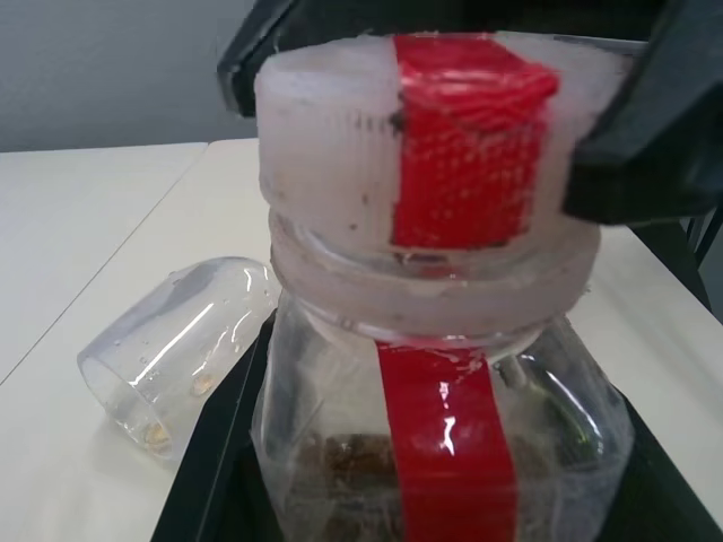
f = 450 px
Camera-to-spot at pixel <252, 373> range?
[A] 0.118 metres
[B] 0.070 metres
B
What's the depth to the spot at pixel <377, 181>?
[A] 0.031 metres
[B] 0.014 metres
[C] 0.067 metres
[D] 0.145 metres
C
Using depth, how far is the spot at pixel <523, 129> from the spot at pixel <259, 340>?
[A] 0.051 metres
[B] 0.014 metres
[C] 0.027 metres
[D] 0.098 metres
A
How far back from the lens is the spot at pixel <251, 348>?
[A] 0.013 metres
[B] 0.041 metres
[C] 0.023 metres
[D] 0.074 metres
D
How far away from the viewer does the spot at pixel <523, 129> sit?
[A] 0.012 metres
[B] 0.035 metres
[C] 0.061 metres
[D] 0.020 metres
C
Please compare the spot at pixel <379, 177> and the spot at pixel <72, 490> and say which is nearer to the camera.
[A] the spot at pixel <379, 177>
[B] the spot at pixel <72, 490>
A
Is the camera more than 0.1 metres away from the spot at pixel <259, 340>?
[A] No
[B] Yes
A
